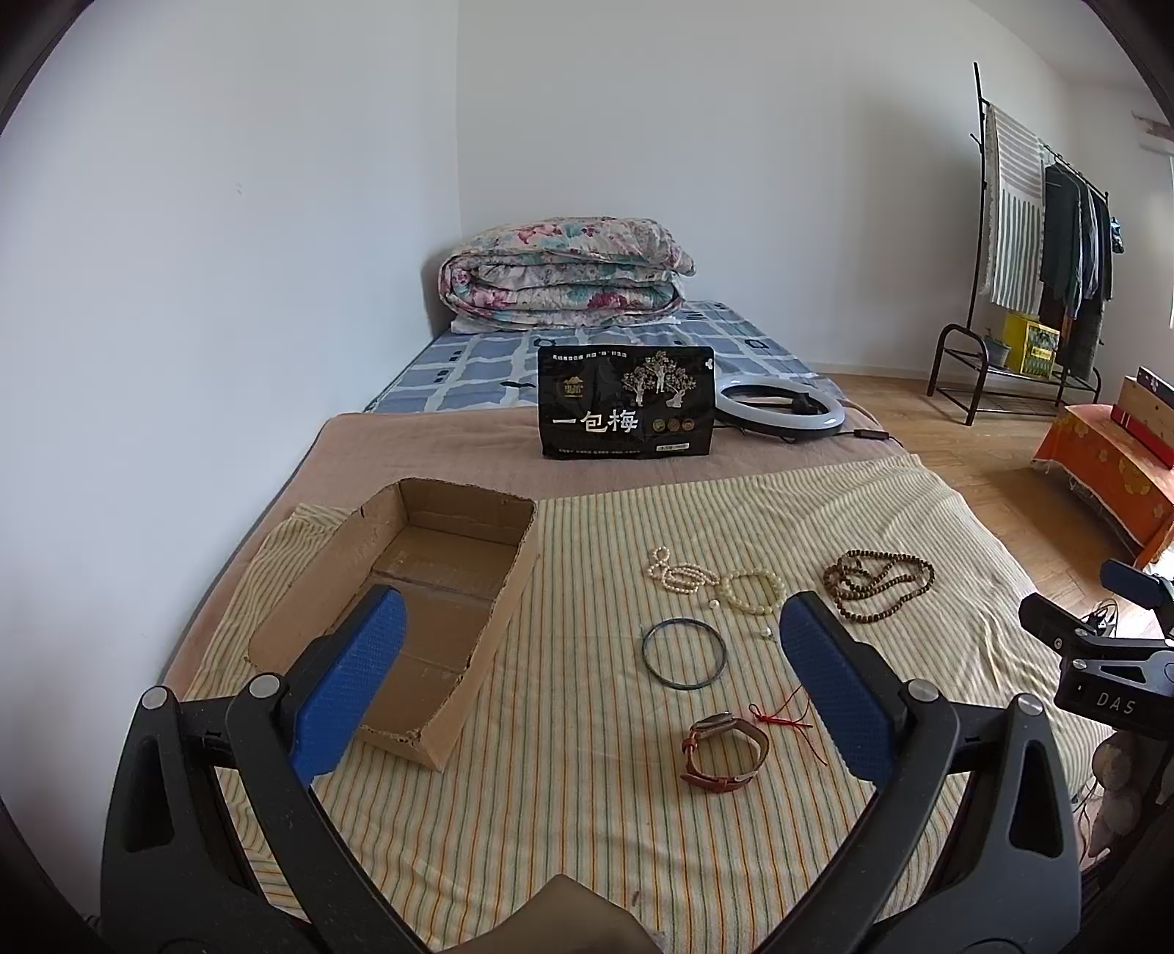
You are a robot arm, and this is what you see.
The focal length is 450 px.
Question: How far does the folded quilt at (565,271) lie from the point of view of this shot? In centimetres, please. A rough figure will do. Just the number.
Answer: 122

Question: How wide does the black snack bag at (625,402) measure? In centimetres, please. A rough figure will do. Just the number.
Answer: 15

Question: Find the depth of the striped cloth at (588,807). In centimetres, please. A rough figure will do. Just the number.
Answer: 23

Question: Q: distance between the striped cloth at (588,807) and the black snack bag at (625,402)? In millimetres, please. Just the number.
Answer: 473

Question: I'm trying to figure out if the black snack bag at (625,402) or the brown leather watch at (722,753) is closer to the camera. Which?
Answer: brown leather watch

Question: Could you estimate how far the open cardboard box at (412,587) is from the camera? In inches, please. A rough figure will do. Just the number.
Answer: 16

